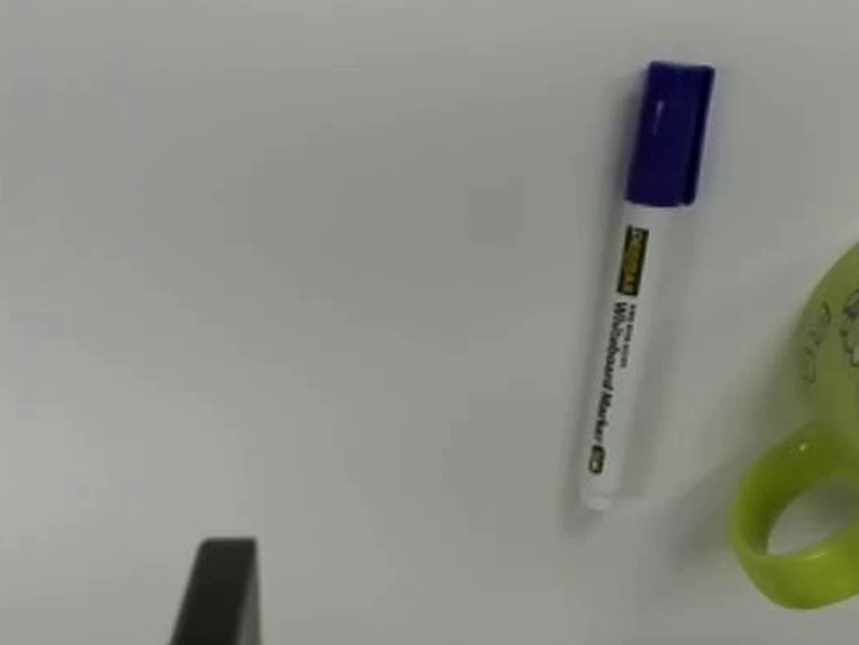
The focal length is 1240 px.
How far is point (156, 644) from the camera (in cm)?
42.1
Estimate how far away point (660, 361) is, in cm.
37.1
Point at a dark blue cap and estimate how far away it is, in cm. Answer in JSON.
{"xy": [678, 83], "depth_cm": 33.0}
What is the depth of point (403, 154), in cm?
35.4
